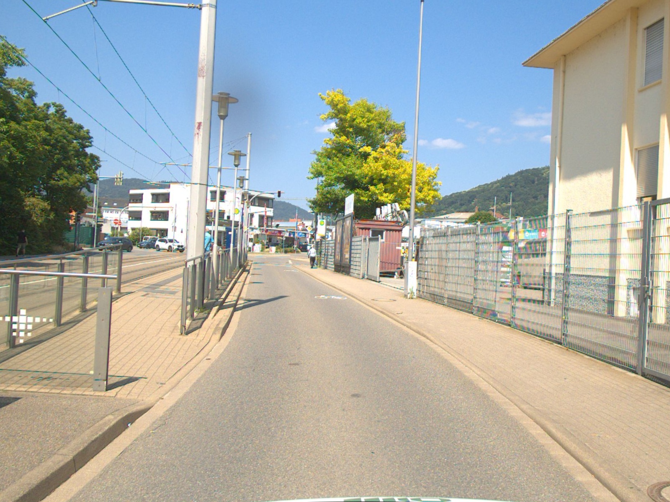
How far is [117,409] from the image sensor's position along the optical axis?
5.95 m

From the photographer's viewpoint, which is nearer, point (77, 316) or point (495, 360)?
point (495, 360)

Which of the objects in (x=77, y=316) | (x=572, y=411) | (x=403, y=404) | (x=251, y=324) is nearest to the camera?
(x=572, y=411)

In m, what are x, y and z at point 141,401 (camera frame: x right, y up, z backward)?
(-1.81, -1.35, -6.44)

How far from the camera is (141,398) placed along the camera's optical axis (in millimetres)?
6588

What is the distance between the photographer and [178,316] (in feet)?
40.4

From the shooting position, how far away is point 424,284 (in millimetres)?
20703

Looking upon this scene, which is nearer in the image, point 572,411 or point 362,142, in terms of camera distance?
point 572,411

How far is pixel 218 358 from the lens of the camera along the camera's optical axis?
9219 millimetres

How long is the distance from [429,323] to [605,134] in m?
7.56

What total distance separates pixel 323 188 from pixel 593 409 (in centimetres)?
4703

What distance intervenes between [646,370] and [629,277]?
7865mm

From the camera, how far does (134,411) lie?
5884 millimetres

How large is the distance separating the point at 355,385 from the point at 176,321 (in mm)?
5102

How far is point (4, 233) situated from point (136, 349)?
42398 mm

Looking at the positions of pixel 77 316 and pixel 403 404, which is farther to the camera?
pixel 77 316

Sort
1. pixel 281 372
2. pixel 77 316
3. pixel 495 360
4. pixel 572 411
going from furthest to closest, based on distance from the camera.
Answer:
pixel 77 316
pixel 495 360
pixel 281 372
pixel 572 411

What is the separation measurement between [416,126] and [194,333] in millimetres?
12529

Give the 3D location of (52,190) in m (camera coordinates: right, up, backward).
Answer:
(-22.70, 4.61, -55.28)

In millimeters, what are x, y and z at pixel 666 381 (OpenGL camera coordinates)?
(3887, -1465, -7797)

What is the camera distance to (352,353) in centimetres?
1001

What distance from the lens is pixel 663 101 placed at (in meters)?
14.5

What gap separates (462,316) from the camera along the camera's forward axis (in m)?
15.1
